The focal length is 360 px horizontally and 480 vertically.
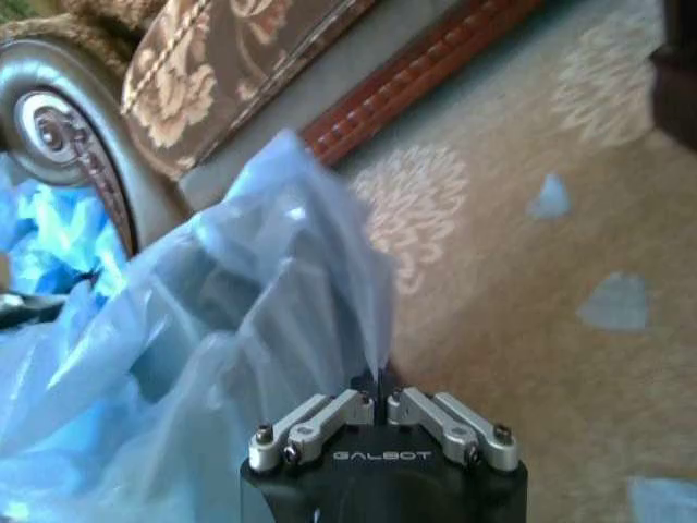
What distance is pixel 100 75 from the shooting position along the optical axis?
30.40 inches

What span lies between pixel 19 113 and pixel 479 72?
1.04 metres

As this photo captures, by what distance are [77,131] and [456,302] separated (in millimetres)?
873

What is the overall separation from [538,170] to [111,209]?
0.95 meters

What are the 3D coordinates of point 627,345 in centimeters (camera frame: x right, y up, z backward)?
(25.9, -5.5, -33.1)

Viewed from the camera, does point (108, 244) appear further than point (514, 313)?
Yes

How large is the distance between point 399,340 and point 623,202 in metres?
0.30

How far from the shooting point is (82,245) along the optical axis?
1.07m

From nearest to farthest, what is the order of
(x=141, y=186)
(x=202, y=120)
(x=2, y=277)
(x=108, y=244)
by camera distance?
(x=202, y=120) → (x=141, y=186) → (x=108, y=244) → (x=2, y=277)

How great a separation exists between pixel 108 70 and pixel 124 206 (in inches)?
9.38

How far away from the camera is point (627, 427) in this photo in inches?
11.66

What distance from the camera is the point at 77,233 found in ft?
3.42

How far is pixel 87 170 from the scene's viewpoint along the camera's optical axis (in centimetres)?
83.5

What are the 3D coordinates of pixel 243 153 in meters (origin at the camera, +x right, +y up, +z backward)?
(-0.257, 0.203, -0.831)

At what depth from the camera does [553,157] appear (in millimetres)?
533

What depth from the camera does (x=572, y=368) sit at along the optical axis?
348 mm

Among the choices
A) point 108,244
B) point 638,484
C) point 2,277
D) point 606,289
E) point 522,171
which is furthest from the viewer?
point 2,277

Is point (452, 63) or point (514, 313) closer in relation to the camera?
point (514, 313)

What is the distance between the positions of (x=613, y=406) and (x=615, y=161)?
10.69 inches

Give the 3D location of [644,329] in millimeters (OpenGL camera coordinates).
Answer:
(274, -43, -331)

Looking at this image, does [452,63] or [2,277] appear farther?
[2,277]

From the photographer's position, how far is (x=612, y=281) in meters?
0.37

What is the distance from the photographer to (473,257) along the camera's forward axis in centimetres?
51.4
